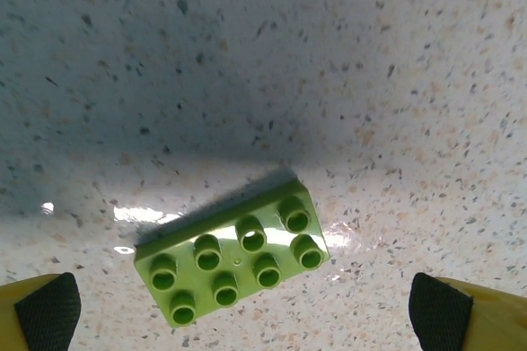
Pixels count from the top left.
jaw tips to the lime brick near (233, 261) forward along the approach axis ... 26 millimeters
